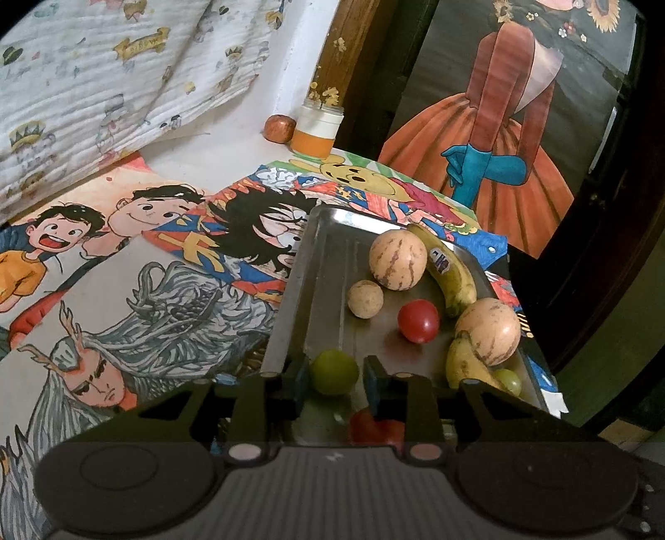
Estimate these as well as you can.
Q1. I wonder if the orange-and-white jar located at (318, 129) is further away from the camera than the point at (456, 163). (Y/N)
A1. N

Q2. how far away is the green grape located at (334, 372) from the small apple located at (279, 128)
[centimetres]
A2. 55

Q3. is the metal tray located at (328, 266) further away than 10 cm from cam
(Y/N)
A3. Y

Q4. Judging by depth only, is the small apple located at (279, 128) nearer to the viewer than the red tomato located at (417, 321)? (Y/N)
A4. N

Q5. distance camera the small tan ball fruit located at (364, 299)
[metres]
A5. 0.22

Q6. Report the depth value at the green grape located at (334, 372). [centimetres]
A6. 16

